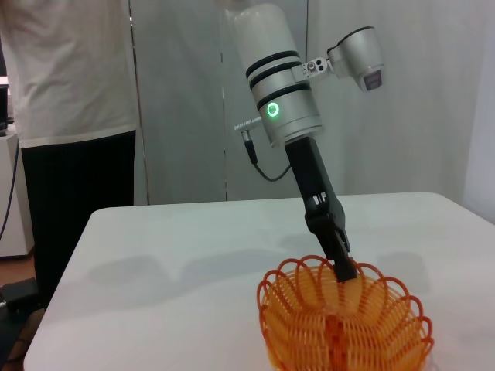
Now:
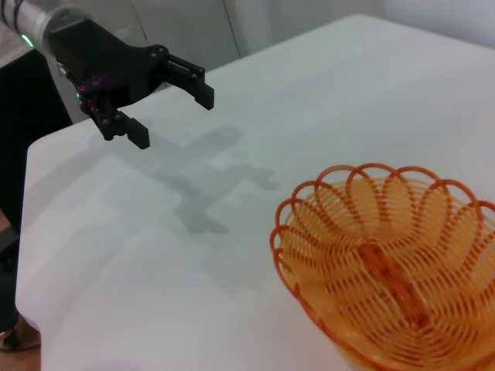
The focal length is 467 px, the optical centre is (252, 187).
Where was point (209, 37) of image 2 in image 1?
[281, 169]
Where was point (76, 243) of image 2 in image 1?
[103, 321]
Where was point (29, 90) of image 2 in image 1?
[109, 162]
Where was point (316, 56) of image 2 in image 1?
[386, 219]
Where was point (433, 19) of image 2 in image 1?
out of view
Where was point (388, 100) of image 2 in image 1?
[453, 287]
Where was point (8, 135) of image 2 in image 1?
[74, 195]
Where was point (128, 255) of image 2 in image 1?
[149, 353]
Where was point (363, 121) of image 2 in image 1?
[423, 299]
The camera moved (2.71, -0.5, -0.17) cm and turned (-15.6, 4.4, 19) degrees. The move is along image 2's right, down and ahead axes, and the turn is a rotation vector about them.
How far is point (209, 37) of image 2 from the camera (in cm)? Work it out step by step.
Same point in image 1: (281, 169)
Lens distortion: small
Corrected for the turn = (281, 169) rotated by (15.6, -4.4, -19) degrees = (217, 36)
Disparity in x = 217 - 209 = 8 px, too small to triangulate
Depth by eye ≈ 185.8 cm
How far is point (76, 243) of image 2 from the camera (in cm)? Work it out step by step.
Same point in image 1: (103, 321)
Lens distortion: small
Corrected for the turn = (103, 321) rotated by (15.6, -4.4, -19) degrees = (102, 239)
Disparity in x = 102 - 76 = 26 px
Pixels from centre = 102 - 252 = -150 px
Depth = (focal length × move right - pixels from centre × move ahead) / disparity = (467 × 2.71 - (-150) × (-0.17)) / 26 = (1265.57 - 25.5) / 26 = 1240.07 / 26 = 47.7 cm
